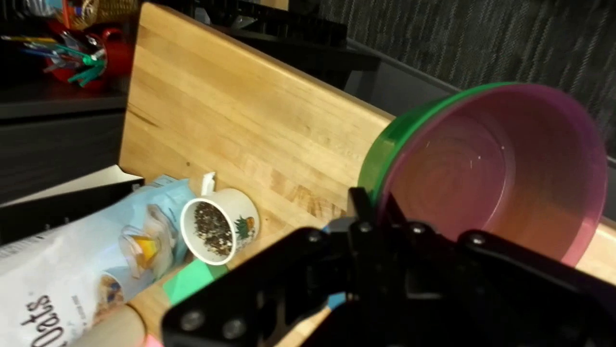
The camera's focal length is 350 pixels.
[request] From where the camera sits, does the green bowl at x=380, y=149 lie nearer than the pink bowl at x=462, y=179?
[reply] yes
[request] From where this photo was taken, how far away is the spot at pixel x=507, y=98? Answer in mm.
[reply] About 165 mm from the camera.
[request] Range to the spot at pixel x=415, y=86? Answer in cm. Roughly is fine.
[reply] Somewhere near 124 cm.
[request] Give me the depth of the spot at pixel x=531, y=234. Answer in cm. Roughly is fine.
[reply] Roughly 20 cm.
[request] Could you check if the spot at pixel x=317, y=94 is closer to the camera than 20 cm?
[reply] no
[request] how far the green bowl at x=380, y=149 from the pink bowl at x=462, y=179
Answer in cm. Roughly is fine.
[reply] About 8 cm.
